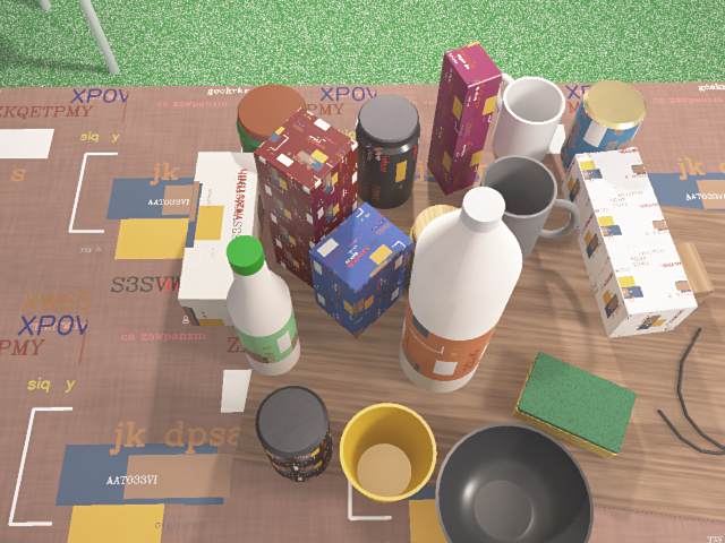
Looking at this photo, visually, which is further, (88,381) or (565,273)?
(565,273)

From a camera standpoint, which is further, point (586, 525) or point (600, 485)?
point (600, 485)

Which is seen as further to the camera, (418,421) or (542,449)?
(542,449)

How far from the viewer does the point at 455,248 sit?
1.726 feet

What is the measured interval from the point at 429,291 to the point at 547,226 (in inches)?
13.72

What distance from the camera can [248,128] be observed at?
800 mm

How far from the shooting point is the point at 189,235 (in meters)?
0.761

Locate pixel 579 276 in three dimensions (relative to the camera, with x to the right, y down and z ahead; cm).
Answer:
(25.8, 0.6, 82.3)

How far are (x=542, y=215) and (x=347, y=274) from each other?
22.2 cm

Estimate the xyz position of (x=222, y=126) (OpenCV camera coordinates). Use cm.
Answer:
(-18.7, -19.5, 92.4)

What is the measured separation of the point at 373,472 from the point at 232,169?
37.5cm

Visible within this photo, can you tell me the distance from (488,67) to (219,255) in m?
0.346

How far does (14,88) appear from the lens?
3.118ft

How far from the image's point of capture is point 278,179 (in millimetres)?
644

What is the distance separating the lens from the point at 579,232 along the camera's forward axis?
0.836m

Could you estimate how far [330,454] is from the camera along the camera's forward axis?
697 millimetres

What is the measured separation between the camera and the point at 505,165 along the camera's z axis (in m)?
0.776
